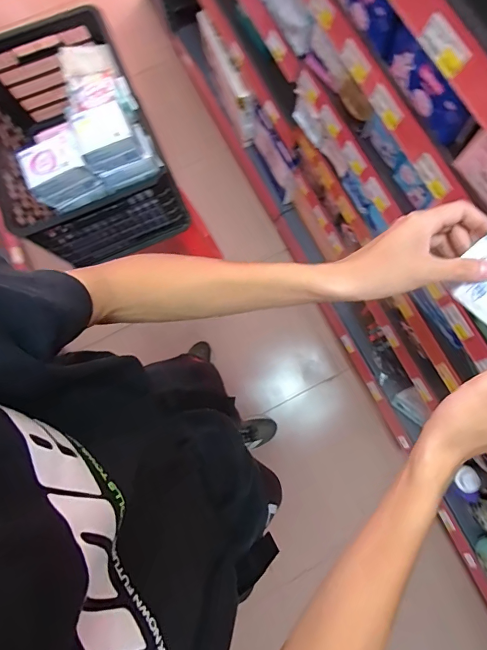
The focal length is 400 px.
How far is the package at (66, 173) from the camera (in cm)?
78.8
